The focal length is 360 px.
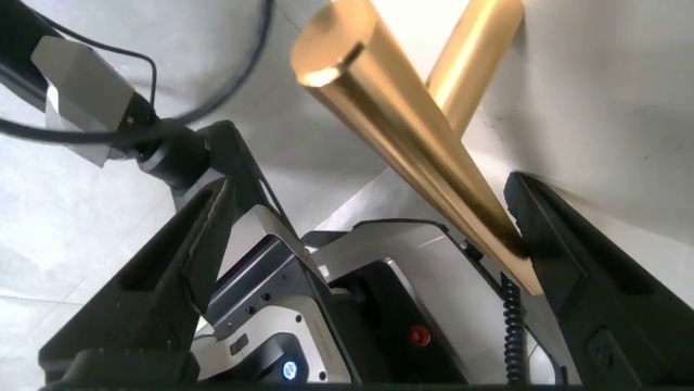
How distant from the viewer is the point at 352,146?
0.877 m

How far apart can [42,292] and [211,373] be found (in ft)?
2.126

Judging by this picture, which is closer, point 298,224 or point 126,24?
point 126,24

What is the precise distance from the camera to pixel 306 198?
0.960m

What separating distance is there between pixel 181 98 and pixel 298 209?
17.17 inches

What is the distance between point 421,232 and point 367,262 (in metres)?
0.105

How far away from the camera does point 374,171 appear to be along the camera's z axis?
38.12 inches

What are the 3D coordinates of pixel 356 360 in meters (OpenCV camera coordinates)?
(0.010, 0.156, 0.333)

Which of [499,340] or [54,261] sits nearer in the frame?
[499,340]

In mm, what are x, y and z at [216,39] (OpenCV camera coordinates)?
(-219, -262, 592)

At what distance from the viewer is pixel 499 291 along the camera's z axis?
1.612 ft

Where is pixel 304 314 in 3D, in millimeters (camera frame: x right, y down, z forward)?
(-42, 119, 351)

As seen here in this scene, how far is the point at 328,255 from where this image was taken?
2.162 feet

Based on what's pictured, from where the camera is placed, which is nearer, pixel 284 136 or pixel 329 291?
pixel 329 291

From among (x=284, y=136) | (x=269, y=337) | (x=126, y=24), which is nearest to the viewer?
(x=269, y=337)

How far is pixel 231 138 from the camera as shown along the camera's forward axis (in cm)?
51.0

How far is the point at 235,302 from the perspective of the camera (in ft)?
1.363

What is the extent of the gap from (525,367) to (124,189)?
70.7 centimetres

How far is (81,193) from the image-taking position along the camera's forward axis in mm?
631

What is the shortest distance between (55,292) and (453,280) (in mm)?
844

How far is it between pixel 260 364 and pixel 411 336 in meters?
0.240

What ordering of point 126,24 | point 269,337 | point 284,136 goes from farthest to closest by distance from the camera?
point 284,136
point 126,24
point 269,337

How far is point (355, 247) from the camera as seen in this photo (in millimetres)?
633
